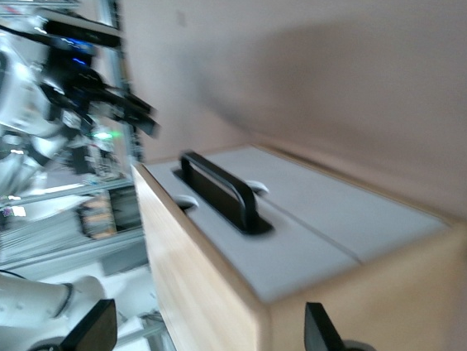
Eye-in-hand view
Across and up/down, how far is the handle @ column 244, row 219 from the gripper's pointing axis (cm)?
Right by 2.0 centimetres and up by 2.6 centimetres.
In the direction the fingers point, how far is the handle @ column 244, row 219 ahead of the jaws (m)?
~0.100 metres.
